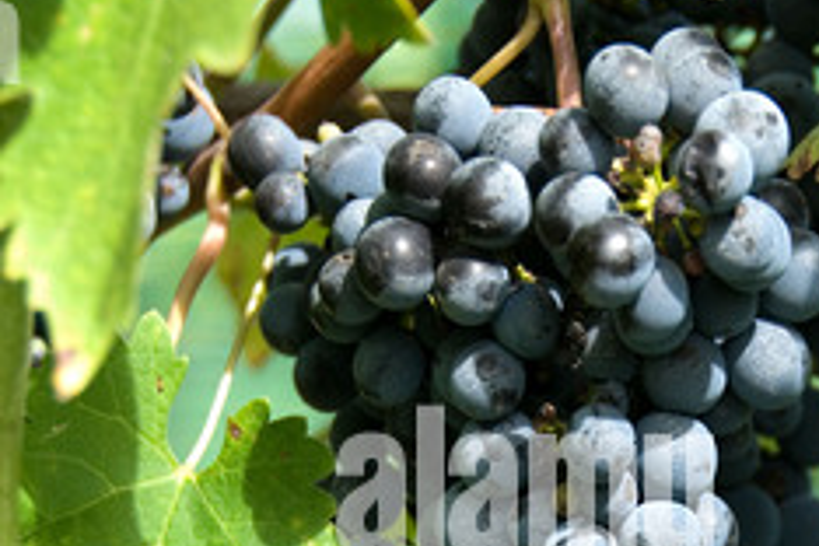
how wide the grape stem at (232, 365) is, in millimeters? Approximately 2 mm.
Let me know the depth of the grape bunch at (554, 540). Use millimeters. Approximately 466 mm.
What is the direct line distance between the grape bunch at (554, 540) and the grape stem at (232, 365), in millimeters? Approximately 74 mm.
